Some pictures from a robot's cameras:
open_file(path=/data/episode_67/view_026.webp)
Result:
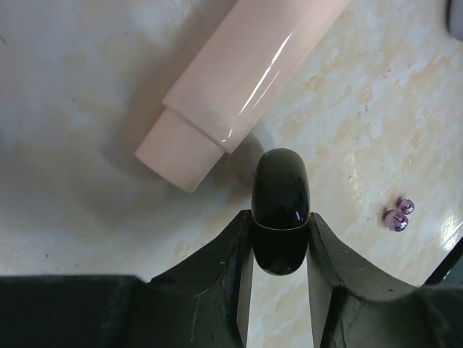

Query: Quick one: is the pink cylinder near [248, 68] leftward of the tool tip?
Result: Yes
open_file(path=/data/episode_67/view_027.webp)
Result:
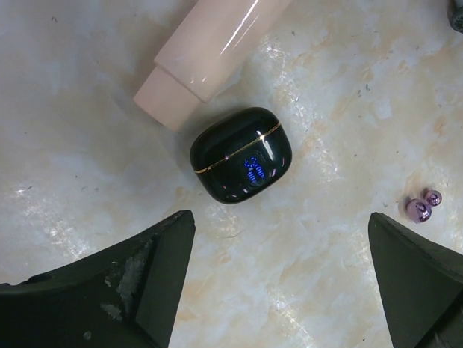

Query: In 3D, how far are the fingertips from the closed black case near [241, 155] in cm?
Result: 4.1 centimeters
